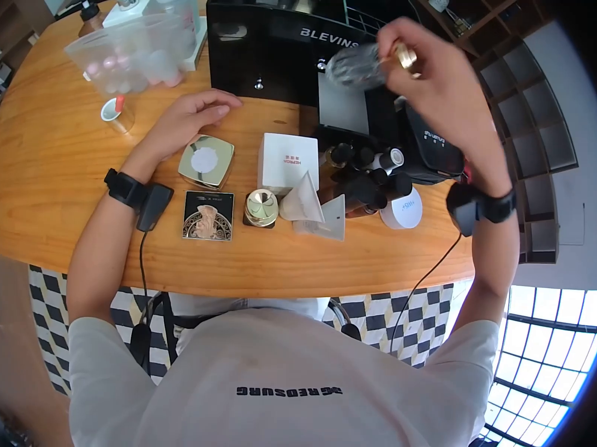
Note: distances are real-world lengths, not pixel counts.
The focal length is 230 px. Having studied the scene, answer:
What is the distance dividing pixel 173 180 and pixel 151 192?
52 mm

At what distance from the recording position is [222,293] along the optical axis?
0.31 meters

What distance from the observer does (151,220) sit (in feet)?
0.86

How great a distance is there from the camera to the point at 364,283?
37.6cm

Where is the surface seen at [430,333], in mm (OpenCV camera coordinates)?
(1041, 825, 1405)

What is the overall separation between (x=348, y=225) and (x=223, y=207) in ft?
0.66

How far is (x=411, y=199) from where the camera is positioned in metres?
0.37

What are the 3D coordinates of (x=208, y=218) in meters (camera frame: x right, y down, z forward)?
(-0.121, -0.007, 0.293)

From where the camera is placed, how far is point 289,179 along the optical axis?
0.908 feet

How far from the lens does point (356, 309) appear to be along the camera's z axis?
3.972ft

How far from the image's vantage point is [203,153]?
0.892 feet

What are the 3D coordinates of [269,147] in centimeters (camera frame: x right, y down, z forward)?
(-3.4, -9.5, 27.4)

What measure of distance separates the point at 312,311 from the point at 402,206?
31.2 cm

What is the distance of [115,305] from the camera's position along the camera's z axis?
0.85 meters

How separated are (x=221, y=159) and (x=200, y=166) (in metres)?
0.03

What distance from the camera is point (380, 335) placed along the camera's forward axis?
1247 millimetres
